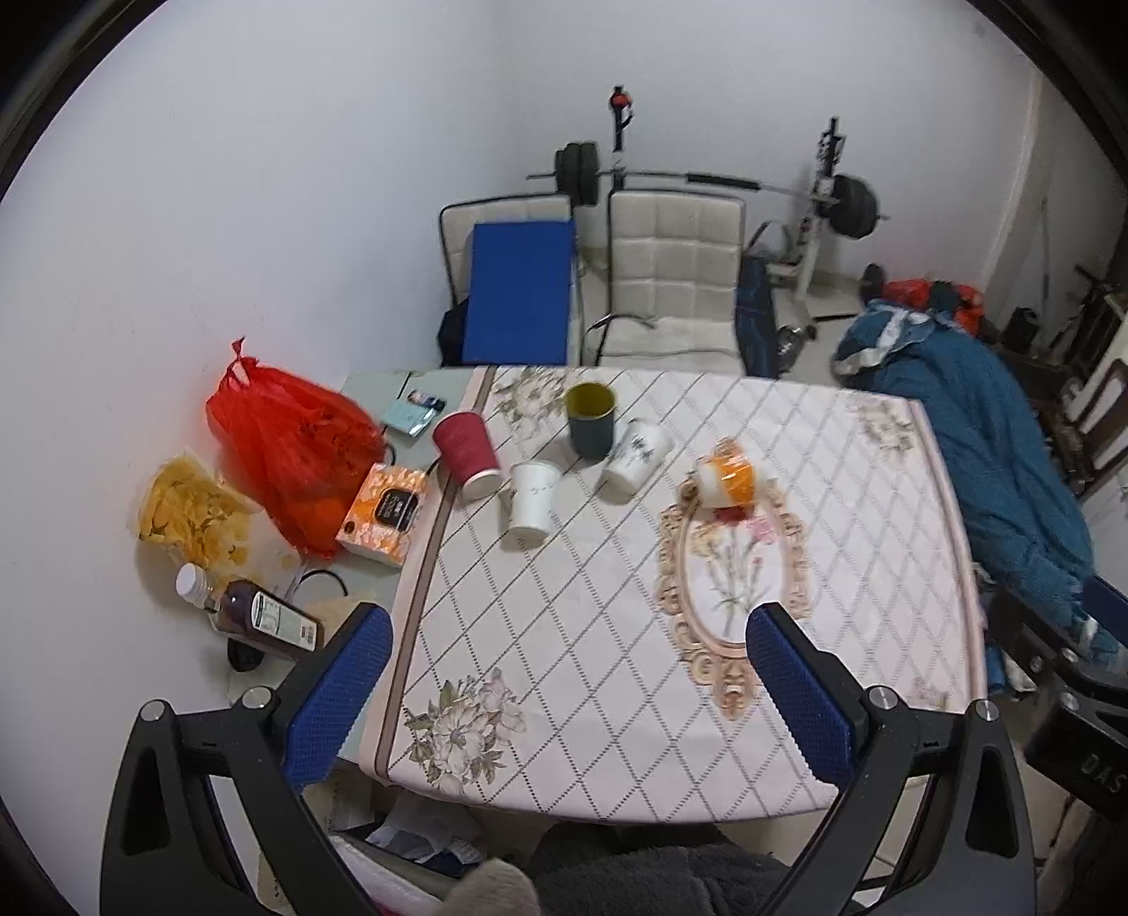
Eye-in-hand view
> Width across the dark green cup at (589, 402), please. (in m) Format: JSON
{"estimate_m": 0.060}
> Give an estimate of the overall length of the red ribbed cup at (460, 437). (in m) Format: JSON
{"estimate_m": 0.128}
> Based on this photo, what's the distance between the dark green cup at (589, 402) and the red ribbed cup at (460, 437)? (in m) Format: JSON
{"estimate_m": 0.188}
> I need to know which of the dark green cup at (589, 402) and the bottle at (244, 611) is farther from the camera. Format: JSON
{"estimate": "dark green cup"}
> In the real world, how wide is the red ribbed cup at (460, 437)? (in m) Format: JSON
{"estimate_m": 0.070}
